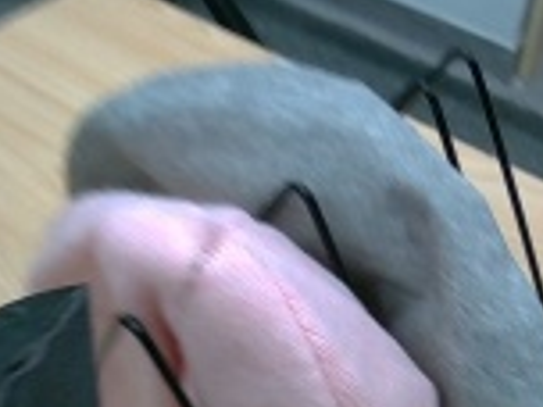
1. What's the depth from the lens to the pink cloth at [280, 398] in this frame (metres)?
0.179
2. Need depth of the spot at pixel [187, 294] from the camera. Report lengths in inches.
7.0
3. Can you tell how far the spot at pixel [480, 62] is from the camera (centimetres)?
156.8
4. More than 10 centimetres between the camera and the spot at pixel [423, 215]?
Yep.
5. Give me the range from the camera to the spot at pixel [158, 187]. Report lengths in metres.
0.257
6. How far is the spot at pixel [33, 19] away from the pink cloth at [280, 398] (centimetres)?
51.8
